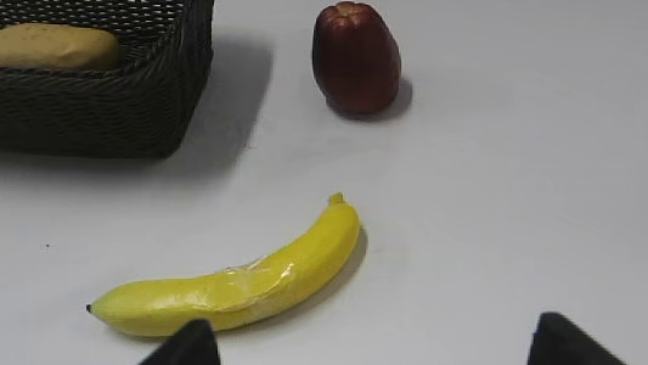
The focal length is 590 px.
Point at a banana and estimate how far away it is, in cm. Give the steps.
Location: (240, 295)
Endpoints: (123, 331), (359, 231)
Size in the image = sqrt((359 - 123)**2 + (331 - 231)**2) = 256 px
Real size ~ 15.6 cm
Depth = focal length * real size / size in the image = 590 * 15.6 / 256 = 36.0 cm
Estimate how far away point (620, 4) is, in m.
0.569
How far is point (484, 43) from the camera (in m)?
0.544
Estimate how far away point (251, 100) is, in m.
0.512
